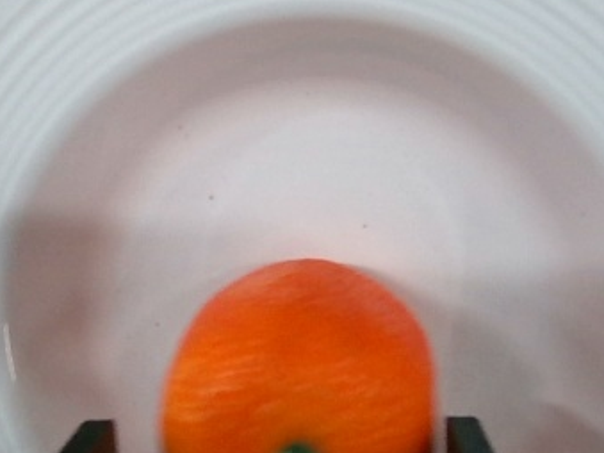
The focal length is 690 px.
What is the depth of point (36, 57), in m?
0.156
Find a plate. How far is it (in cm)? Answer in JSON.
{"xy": [382, 66], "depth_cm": 16.6}
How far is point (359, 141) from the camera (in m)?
0.178
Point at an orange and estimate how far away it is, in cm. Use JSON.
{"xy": [298, 400], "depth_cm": 13.3}
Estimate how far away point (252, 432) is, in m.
0.133
